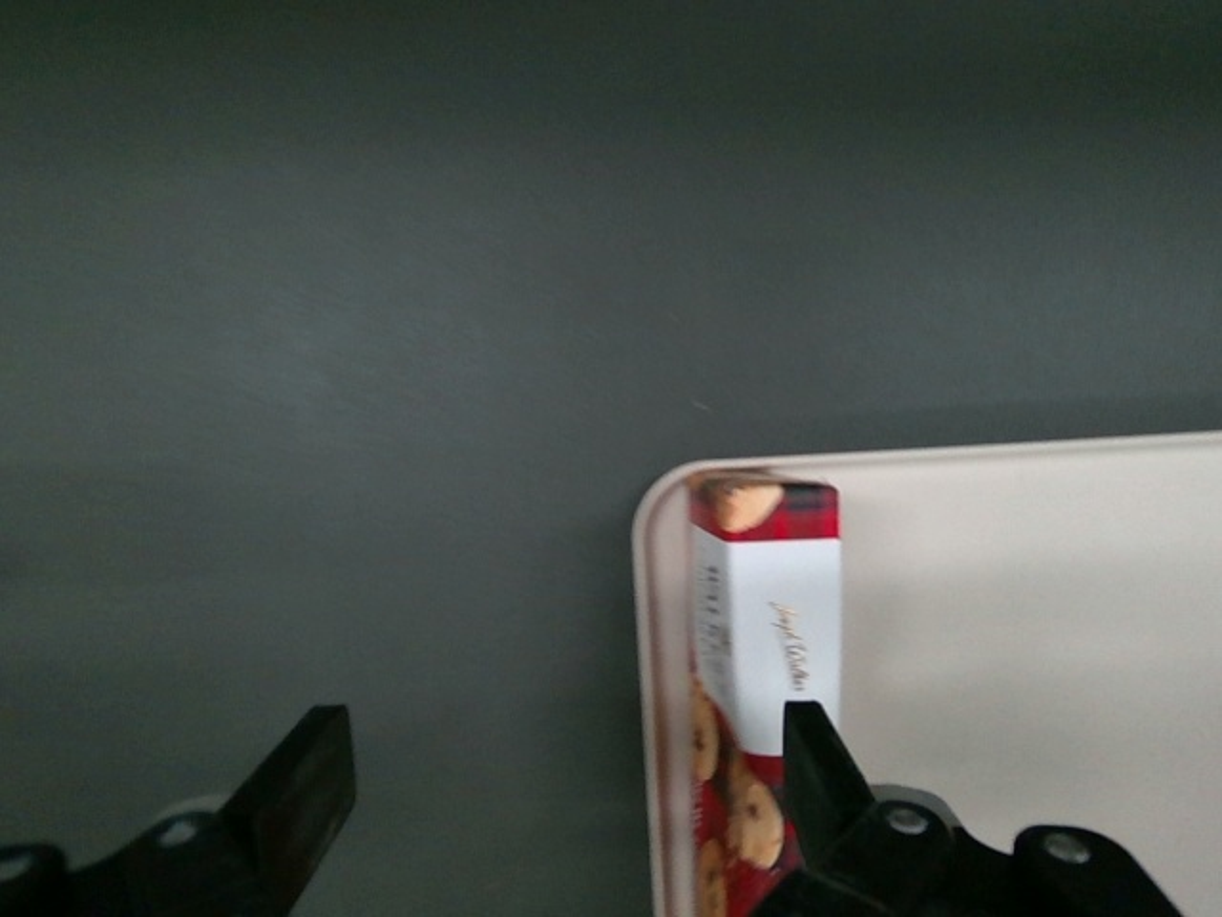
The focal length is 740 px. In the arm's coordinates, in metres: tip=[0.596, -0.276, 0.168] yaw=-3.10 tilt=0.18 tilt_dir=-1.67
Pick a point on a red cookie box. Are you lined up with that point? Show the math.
Red cookie box: at (764, 612)
Spot straight below the gripper: (578, 594)
Offset right in the picture ~ 0.060 m
Offset up in the picture ~ 0.007 m, after correcting for the viewing angle (in raw pixels, the point is below the landing spot)
Picture right, in the arm's axes = (cos(yaw), sin(yaw)) = (cos(-3.10), sin(-3.10)) = (-0.999, -0.042)
Picture up, in the arm's axes = (-sin(yaw), cos(yaw)) = (0.042, -0.999)
Move = offset right * picture right + offset up * picture up = 0.060 * (-0.999, -0.042) + 0.007 * (0.042, -0.999) = (-0.060, -0.010) m
New position = tip + move = (0.596, -0.276) + (-0.060, -0.010) = (0.536, -0.286) m
Length of the move = sqrt((-0.060)**2 + (-0.010)**2) = 0.061 m
Lined up (within 0.02 m)? 0.061 >= 0.02, so no
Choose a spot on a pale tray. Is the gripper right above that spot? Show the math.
Pale tray: at (1032, 652)
Spot straight below the gripper: (578, 594)
Offset right in the picture ~ 0.200 m
Offset up in the picture ~ -0.030 m
Picture right, in the arm's axes = (cos(yaw), sin(yaw)) = (cos(-3.10), sin(-3.10)) = (-0.999, -0.042)
Picture up, in the arm's axes = (-sin(yaw), cos(yaw)) = (0.042, -0.999)
Move = offset right * picture right + offset up * picture up = 0.200 * (-0.999, -0.042) + (-0.030) * (0.042, -0.999) = (-0.201, 0.022) m
New position = tip + move = (0.596, -0.276) + (-0.201, 0.022) = (0.395, -0.254) m
Length of the move = sqrt((-0.201)**2 + 0.022**2) = 0.202 m
Lined up (within 0.02 m)? 0.202 >= 0.02, so no
